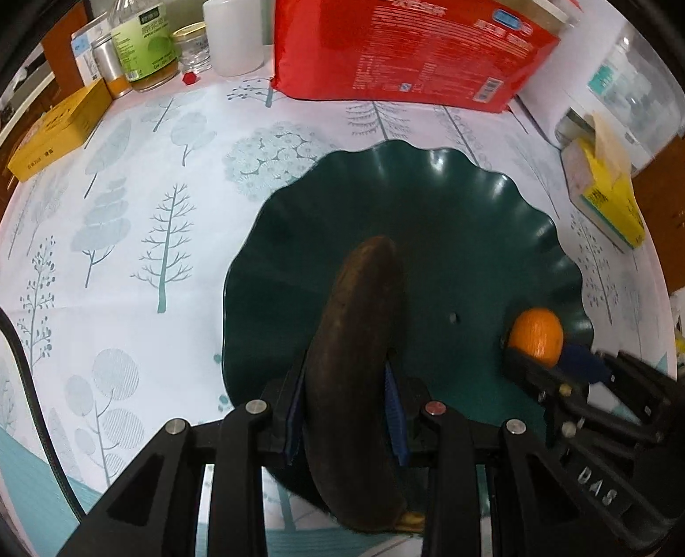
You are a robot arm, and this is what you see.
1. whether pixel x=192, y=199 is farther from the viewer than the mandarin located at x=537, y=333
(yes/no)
yes
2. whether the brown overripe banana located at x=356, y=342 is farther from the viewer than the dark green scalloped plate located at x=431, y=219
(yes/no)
no
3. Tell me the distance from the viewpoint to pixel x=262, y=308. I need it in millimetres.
124
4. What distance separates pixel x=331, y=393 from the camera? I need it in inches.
3.5
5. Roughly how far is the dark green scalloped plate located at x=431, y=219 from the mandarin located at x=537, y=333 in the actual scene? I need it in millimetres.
97
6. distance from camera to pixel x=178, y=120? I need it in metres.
0.193
